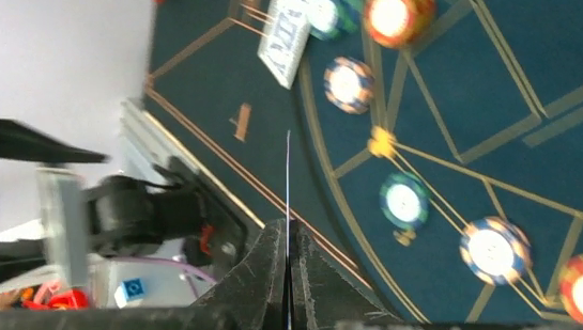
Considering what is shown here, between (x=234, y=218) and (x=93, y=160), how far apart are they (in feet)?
0.743

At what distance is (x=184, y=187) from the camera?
1.986ft

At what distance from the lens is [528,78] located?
0.276 metres

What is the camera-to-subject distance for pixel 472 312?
1.044ft

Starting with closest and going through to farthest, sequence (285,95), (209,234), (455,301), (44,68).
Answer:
(455,301), (285,95), (209,234), (44,68)

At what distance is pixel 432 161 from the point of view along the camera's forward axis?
333 mm

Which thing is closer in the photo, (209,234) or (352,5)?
(352,5)

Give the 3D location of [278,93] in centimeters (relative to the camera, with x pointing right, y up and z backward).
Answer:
(-1.3, 7.2, -46.7)

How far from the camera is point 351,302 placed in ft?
0.269

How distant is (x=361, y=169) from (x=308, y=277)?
0.981 feet

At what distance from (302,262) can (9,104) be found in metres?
0.728

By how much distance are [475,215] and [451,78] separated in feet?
0.308

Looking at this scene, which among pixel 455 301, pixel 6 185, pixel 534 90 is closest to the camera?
pixel 534 90

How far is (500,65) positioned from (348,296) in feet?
0.828

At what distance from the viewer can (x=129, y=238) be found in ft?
1.673

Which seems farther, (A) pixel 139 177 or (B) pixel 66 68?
(A) pixel 139 177

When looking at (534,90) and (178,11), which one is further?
(178,11)

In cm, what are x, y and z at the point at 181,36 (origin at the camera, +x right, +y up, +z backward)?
(-14.7, 17.1, -62.2)

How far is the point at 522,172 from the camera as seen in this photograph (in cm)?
28.3

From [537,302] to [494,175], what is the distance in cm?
8.2

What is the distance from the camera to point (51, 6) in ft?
2.153

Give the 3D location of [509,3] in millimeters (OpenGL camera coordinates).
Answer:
(133, 98, -282)

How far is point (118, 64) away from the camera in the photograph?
75.2 centimetres
